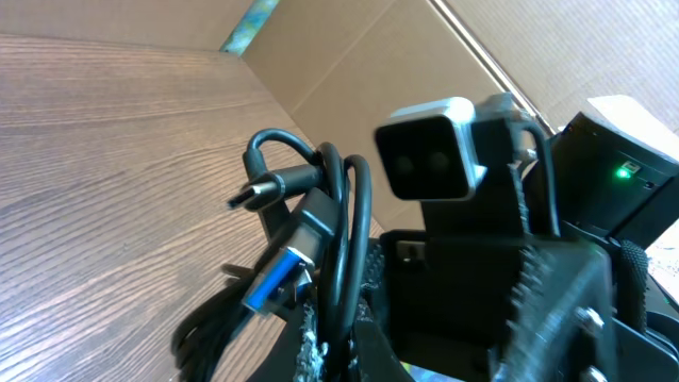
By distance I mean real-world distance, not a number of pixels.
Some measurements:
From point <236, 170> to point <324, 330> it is 24 in.
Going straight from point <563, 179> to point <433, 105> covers 4 in.
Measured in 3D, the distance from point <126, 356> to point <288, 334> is 15 in.
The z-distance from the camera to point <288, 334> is 3 in.
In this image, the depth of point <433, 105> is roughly 6 in.
